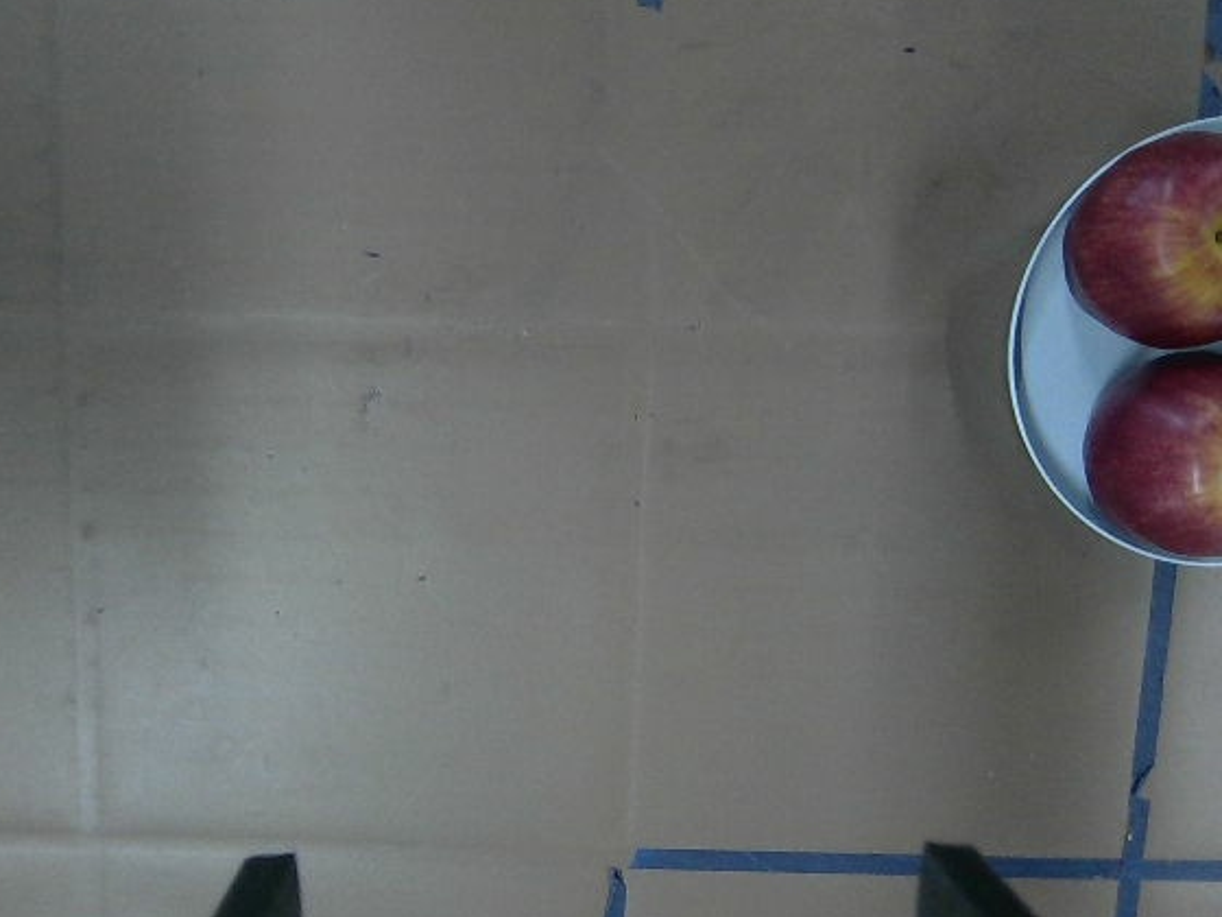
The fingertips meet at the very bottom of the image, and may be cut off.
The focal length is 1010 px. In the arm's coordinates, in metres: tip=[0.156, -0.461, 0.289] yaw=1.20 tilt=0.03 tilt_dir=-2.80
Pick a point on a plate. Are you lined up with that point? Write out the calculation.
Plate: pixel (1063, 354)
Where the gripper would land: (572, 595)
Offset right in the image ≈ 0.209 m
Offset up in the image ≈ 0.102 m
Image right, in the arm's axes = (cos(yaw), sin(yaw)) = (cos(1.20), sin(1.20)) = (0.362, 0.932)
Image up, in the arm's axes = (-sin(yaw), cos(yaw)) = (-0.932, 0.362)
Move = offset right · image right + offset up · image up = 0.209 · (0.362, 0.932) + 0.102 · (-0.932, 0.362) = (-0.019, 0.232) m
New position = tip + move = (0.156, -0.461) + (-0.019, 0.232) = (0.137, -0.229) m
Distance to move = √((-0.019)² + 0.232²) = 0.233 m
Lined up (within 0.02 m)? 0.233 ≥ 0.02, so no
